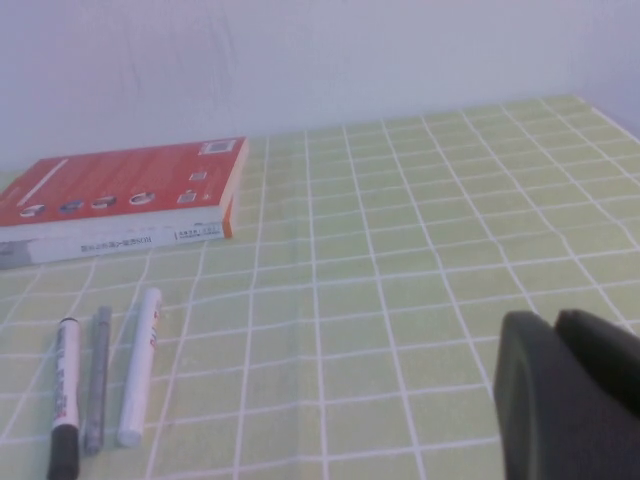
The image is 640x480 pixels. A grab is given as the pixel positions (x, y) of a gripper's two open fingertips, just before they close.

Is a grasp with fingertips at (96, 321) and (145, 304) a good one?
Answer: No

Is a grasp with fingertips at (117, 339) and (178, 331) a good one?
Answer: Yes

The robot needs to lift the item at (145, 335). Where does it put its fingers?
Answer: [[116, 364], [171, 353]]

